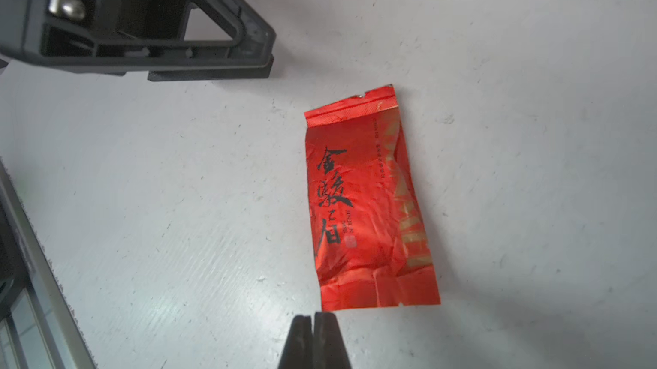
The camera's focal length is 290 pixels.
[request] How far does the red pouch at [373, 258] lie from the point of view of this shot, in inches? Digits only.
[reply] 5.1
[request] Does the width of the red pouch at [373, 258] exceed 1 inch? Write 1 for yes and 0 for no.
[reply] 1
